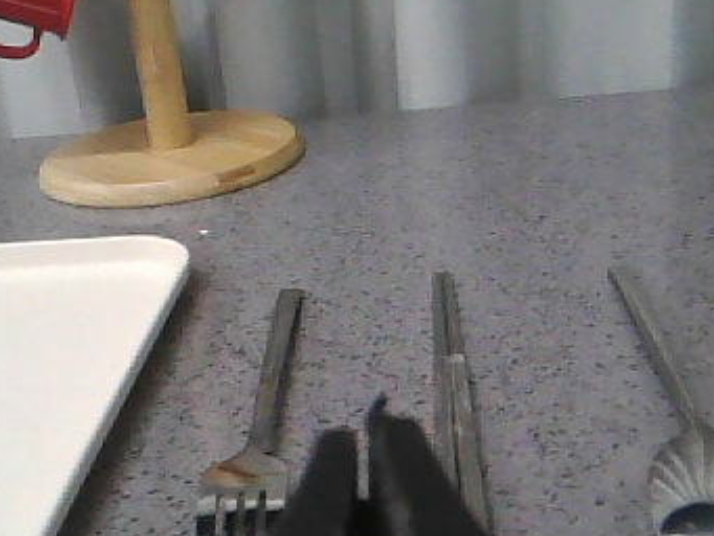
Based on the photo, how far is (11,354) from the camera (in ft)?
1.270

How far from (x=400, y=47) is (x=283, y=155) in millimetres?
137

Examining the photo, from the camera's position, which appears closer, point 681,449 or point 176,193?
point 681,449

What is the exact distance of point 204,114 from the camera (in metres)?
0.649

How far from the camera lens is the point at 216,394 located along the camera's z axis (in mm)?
350

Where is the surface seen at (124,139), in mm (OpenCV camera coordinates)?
(-139, -77, 615)

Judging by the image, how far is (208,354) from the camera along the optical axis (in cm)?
37.7

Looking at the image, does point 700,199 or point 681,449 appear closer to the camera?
point 681,449

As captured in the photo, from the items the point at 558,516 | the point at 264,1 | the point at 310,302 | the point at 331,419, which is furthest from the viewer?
the point at 264,1

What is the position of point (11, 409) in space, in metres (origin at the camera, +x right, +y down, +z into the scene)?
(-0.116, 0.047, 0.350)

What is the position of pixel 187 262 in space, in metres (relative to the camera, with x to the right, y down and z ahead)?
(-0.070, -0.002, 0.424)

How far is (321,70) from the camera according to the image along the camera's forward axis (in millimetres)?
676

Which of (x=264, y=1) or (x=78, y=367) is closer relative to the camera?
(x=78, y=367)

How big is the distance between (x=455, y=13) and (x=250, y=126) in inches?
5.85

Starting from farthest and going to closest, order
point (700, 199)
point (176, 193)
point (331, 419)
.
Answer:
1. point (176, 193)
2. point (700, 199)
3. point (331, 419)

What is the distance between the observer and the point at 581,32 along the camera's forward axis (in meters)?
0.652

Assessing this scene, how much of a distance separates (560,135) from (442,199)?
118mm

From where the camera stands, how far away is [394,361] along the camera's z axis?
0.360m

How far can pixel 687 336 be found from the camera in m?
0.360

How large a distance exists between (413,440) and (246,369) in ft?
0.848

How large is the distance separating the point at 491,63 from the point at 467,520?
1.954 feet

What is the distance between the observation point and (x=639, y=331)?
0.365 m

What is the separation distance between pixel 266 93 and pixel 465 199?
0.220 meters
